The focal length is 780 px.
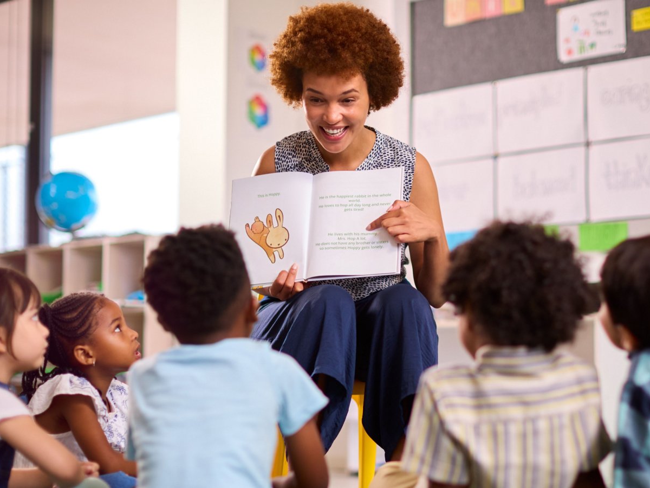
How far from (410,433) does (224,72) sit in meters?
2.71

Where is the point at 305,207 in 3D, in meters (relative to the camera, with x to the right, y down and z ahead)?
(-0.04, -0.08, 1.60)

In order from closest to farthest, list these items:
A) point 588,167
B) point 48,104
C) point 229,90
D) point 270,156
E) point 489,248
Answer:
point 489,248 → point 270,156 → point 588,167 → point 229,90 → point 48,104

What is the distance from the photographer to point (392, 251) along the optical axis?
4.97ft

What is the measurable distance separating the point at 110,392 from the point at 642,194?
1.90 m

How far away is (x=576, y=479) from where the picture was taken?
105 cm

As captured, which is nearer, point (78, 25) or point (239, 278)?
point (239, 278)

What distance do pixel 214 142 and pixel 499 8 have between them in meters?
1.35

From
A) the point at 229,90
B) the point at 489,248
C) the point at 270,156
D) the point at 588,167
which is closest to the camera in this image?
the point at 489,248

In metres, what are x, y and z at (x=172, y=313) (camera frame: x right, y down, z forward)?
(-0.21, 0.10, 1.10)

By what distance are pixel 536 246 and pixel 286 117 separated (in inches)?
109

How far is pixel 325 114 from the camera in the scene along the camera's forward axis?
5.57ft

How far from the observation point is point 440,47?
3.20 metres

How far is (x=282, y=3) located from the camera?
12.3 feet

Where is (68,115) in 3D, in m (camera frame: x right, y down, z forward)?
(-2.49, -1.24, 7.62)

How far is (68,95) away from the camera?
709 cm

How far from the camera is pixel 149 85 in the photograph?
6849mm

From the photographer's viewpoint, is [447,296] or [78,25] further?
[78,25]

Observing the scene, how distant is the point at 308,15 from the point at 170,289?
94 centimetres

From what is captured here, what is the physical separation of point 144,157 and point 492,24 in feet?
16.2

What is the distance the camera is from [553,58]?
114 inches

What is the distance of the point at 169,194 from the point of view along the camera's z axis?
715cm

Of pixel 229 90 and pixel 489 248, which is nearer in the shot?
pixel 489 248
